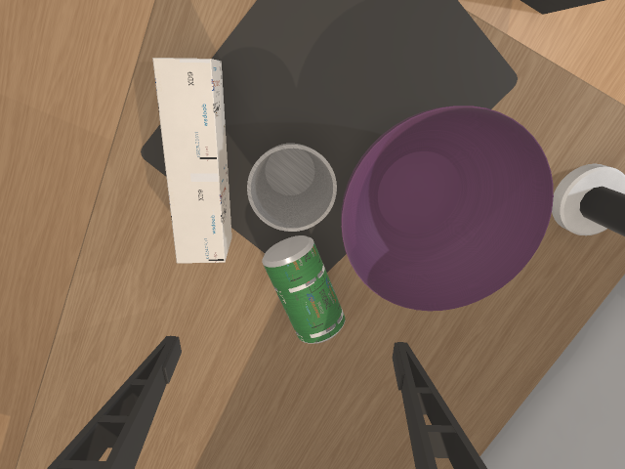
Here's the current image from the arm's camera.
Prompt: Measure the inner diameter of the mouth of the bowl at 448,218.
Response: roughly 8.6 inches

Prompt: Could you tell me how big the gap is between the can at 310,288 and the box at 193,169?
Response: roughly 1.6 inches

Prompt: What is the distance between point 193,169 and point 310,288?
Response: roughly 7.2 inches

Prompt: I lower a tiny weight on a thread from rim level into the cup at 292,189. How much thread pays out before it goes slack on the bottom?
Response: roughly 3.2 inches

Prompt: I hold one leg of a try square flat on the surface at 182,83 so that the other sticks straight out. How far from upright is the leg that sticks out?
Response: roughly 0°

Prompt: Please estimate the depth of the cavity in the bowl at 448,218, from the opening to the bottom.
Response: roughly 3.6 inches

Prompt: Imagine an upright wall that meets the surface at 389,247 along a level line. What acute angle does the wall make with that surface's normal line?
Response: roughly 46°

